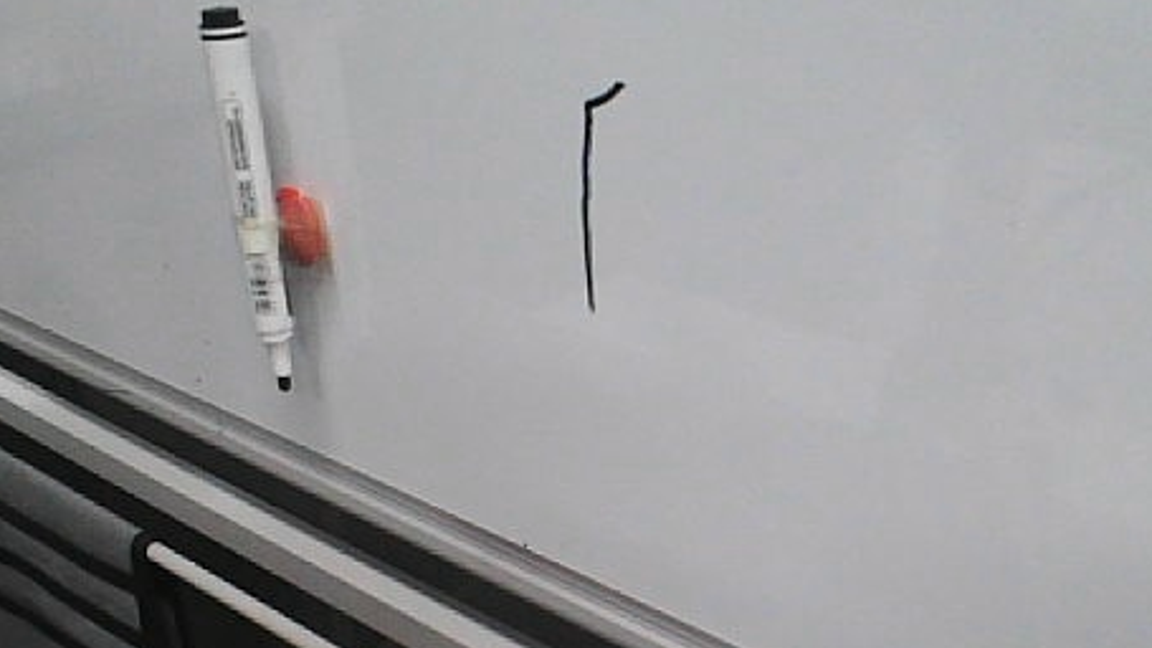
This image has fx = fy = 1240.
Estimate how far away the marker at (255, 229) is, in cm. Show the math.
Actual size ≈ 13.5 cm
Opposite edges: (220, 9), (282, 388)
Size in pixels = √((282 − 220)² + (388 − 9)²) = 384 px
Depth = focal length × actual size / size in pixels = 1240 × 13.5 / 384 = 43.6 cm
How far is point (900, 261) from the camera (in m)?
0.30
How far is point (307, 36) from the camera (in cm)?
40.8
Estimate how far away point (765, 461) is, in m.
0.35
